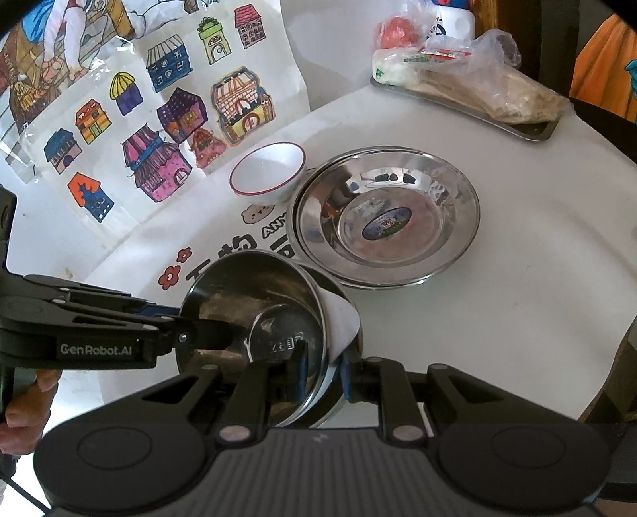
**Question:** From the camera, how far is pixel (137,243)?
**Answer:** Its depth is about 35.5 cm.

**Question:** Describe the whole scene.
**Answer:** A black gripper reaches over a white surface holding metal bowls, round metal plates and a small white bowl with a red rim. Colorful cartoon houses are printed at the upper left, and a metal tray with plastic-wrapped items sits at the top right. Part of a person's hand shows at the left edge.

**Question:** If you measured straight from the steel dish at (265,292) to the steel tray at (533,129) with a ruler, what would you get?
**Answer:** It's about 38.0 cm.

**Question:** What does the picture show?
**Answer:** It shows a black gripper over a white surface with metal dishes, a small bowl and cartoon house drawings.

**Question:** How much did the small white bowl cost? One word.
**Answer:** Unknown

**Question:** i need the depth for the white red-rimmed bowl at (269,174)
**Answer:** The depth is 33.4 cm.

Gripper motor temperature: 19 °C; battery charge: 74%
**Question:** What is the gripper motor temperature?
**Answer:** The gripper motor temperature is 19 °C.

